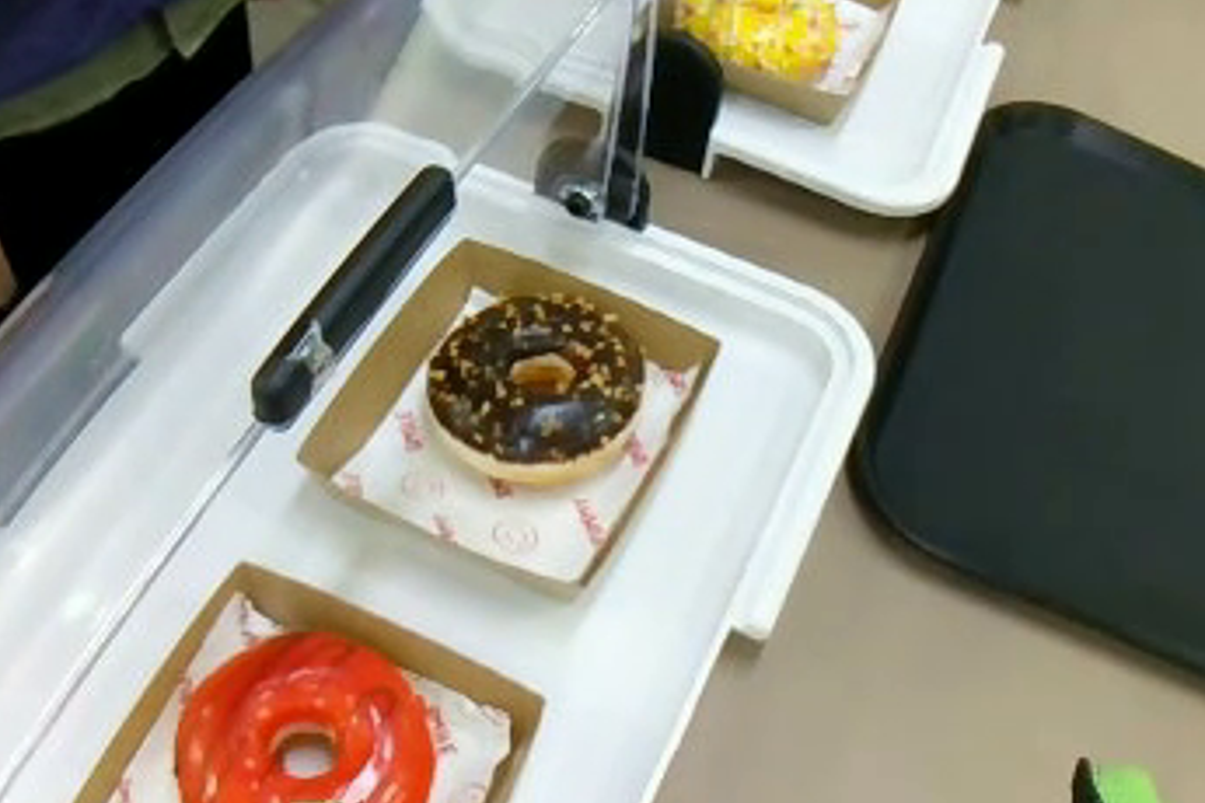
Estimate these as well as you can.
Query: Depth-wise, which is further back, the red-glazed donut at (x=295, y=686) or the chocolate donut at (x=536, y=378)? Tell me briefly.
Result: The chocolate donut, it's more distant.
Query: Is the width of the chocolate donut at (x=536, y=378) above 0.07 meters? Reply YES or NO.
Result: YES
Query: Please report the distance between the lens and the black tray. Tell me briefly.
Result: Approximately 0.592 meters.
